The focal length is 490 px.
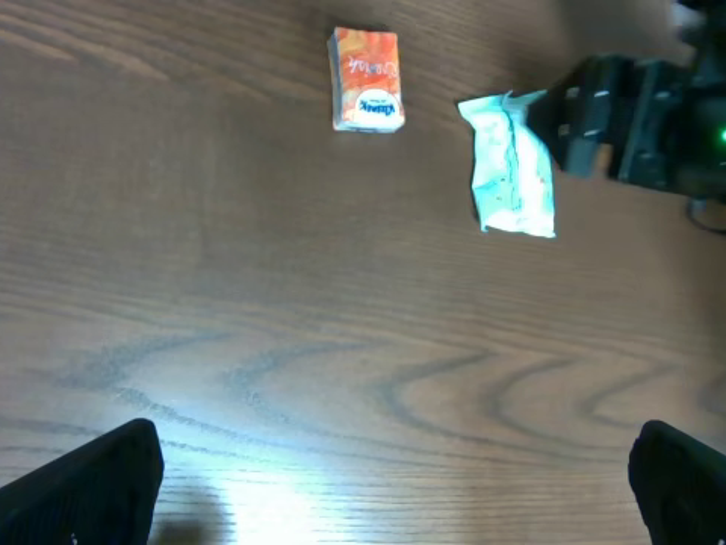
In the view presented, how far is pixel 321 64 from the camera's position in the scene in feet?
1.31

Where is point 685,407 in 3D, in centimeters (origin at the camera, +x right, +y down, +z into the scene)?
(32.2, 13.5, 46.6)

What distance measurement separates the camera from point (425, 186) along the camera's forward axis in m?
0.41

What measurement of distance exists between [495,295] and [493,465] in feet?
0.48

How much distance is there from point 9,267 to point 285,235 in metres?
0.18

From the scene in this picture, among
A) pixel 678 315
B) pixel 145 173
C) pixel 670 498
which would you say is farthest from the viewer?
pixel 678 315

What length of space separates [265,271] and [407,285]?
11.5 centimetres

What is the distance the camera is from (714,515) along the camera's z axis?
0.07 metres

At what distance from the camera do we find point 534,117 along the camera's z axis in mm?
335

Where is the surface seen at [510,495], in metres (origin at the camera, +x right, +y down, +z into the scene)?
(0.129, 0.195, 0.420)

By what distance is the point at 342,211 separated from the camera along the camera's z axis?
398 mm

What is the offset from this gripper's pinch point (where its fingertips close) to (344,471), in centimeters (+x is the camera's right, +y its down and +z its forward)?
(-2.0, 12.3, 29.4)

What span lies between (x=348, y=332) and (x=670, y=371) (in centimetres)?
32.7

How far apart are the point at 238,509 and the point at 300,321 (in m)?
0.15

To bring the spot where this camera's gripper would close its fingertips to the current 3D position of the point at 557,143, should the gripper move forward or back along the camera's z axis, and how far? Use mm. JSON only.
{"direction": "forward", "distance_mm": 200}

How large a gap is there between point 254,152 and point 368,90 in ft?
0.33

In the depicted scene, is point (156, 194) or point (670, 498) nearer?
point (670, 498)

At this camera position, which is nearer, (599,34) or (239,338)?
(239,338)

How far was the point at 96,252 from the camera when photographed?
0.36 m

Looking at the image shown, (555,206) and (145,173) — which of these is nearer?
(145,173)

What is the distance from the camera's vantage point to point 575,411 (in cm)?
43.8

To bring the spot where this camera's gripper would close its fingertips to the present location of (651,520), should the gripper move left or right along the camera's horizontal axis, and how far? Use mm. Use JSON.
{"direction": "right", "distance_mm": 46}

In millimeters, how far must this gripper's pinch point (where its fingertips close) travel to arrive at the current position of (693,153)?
245

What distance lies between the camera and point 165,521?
360mm

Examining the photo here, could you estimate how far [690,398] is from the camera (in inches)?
18.42

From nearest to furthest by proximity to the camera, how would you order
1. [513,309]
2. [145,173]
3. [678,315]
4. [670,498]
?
[670,498] < [145,173] < [513,309] < [678,315]

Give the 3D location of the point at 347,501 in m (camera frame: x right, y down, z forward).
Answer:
(-0.012, 0.181, 0.389)
